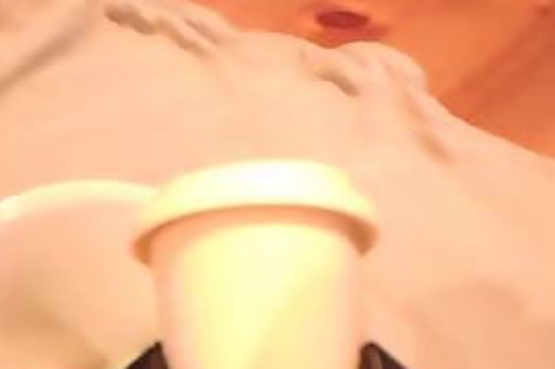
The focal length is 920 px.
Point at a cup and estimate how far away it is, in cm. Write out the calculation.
Position in the image: (249, 245)
Endpoints: (162, 330), (360, 330)
Span in the image = 360 - 162 = 198 px
Real span: about 2.7 cm
Distance = focal length * real span / span in the image = 920 * 2.7 / 198 = 12.5 cm
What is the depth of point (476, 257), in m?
0.338
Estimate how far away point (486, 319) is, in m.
0.318
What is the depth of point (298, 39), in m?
0.411
